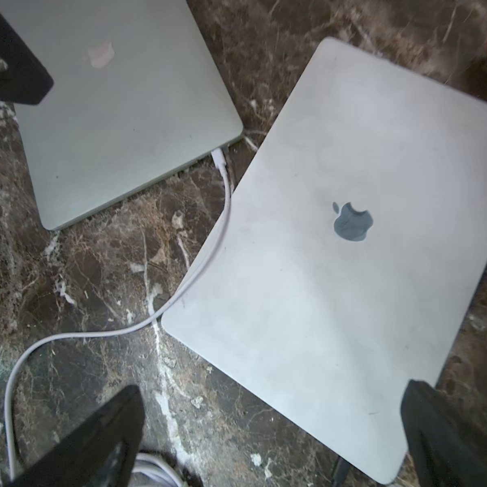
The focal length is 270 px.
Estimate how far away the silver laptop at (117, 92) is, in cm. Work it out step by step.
Actual span ≈ 21.6 cm
Edges: (16, 116), (217, 70)
Span in the image = √((217 − 16)² + (116 − 70)²) = 206 px
Distance from the camera = focal length × actual span / span in the image = 270 × 21.6 / 206 = 28.3 cm
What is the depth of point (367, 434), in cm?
20.2
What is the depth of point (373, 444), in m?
0.200
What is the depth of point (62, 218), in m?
0.259
